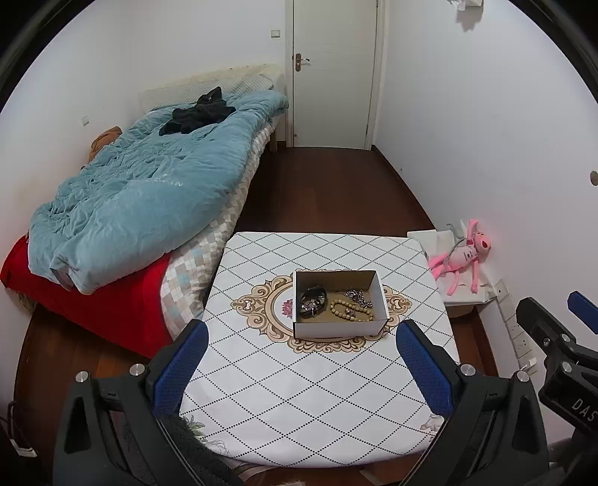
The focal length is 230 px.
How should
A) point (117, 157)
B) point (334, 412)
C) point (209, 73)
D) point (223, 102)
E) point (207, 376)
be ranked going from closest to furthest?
point (334, 412)
point (207, 376)
point (117, 157)
point (223, 102)
point (209, 73)

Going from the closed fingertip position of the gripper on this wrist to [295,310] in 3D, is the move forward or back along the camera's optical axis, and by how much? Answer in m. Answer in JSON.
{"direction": "forward", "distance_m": 0.278}

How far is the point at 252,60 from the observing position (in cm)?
156.2

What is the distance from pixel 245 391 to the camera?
14.30 inches

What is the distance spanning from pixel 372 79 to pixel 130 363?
2.856m

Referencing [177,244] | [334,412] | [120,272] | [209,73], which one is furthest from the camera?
[209,73]

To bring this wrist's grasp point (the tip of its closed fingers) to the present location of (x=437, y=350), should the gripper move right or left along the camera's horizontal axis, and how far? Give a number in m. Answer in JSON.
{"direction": "right", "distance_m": 0.057}

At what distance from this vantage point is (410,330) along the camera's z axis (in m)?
0.094

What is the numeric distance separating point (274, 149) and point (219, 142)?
4.977ft

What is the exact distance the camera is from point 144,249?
443 mm

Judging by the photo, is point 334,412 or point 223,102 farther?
point 223,102

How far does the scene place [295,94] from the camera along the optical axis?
1.867 metres

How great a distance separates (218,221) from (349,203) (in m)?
1.096

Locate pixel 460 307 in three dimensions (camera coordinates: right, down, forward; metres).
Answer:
(0.693, 0.232, 0.802)

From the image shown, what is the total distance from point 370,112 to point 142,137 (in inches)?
84.71

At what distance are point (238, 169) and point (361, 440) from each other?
0.857m

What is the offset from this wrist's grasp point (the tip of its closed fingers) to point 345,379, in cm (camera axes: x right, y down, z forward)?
(8.5, 20.3, 25.2)

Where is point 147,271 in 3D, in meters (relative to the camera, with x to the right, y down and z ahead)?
(-0.374, 0.042, 0.467)

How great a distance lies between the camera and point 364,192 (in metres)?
1.684

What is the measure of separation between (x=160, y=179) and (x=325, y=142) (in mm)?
2091

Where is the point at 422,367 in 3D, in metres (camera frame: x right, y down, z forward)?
(0.052, 0.048, 0.079)

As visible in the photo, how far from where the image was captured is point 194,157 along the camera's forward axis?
2.233 ft

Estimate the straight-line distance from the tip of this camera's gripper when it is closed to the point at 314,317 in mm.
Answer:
360

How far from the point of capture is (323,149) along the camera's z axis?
7.493 feet

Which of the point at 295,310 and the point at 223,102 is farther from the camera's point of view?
the point at 223,102

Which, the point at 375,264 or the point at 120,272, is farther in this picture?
the point at 375,264

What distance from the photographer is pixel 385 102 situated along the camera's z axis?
1759 mm
